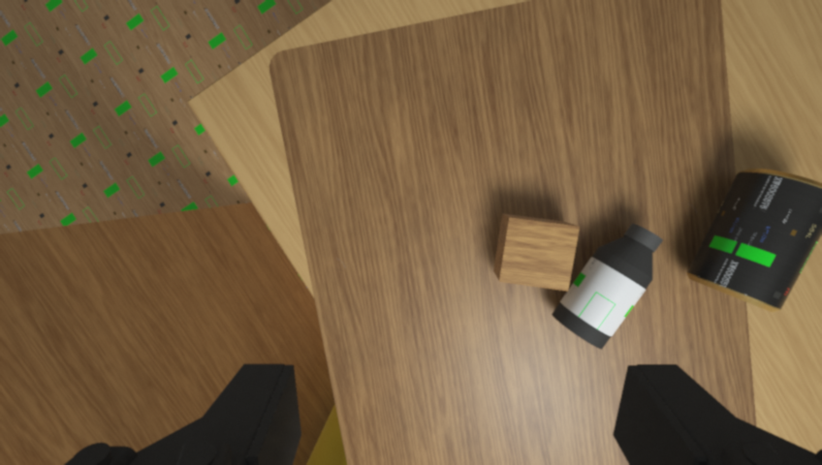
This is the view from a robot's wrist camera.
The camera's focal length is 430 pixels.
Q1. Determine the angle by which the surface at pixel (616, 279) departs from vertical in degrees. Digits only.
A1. 69

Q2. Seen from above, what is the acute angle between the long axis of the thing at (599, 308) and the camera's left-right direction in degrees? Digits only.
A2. 58

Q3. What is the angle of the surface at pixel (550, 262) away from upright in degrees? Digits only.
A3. 90

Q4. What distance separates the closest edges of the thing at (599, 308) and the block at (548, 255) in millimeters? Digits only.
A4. 8

